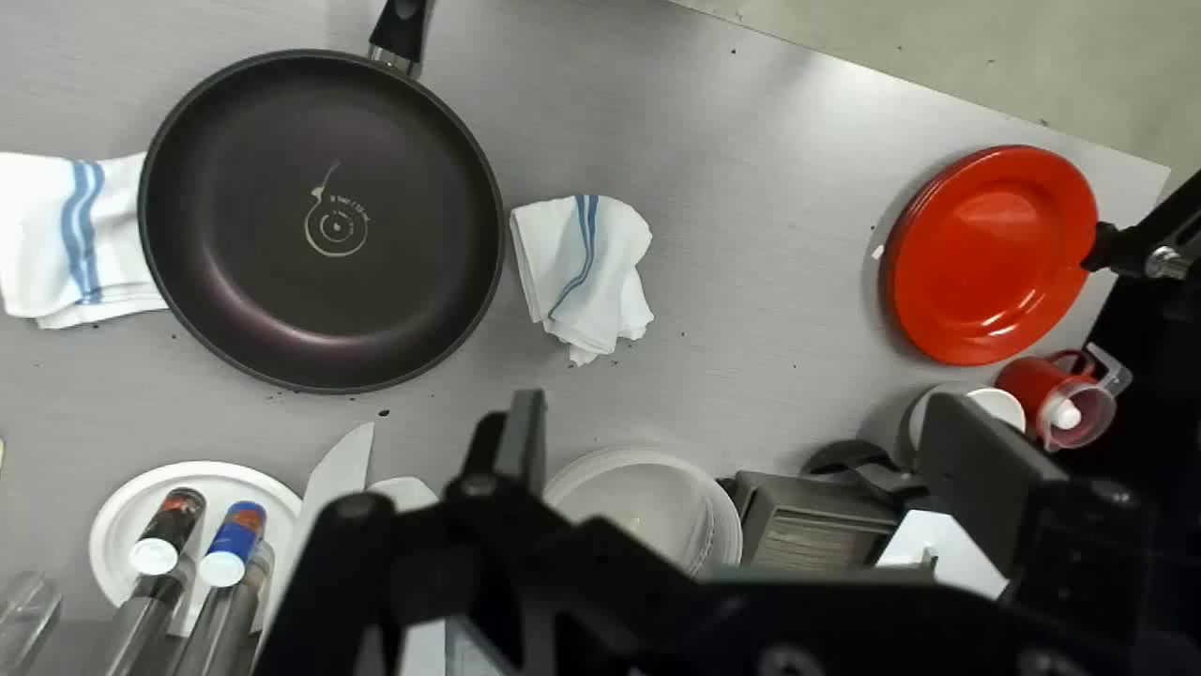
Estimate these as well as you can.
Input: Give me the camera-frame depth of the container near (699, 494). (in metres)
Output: About 0.799 metres.
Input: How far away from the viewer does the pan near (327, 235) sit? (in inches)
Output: About 26.2 inches.
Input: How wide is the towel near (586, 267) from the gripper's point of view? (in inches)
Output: About 4.6 inches.
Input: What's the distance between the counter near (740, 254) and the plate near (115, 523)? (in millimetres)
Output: About 718 millimetres.
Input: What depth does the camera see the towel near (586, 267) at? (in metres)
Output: About 0.699 metres.
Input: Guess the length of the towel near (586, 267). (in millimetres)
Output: About 167 millimetres.
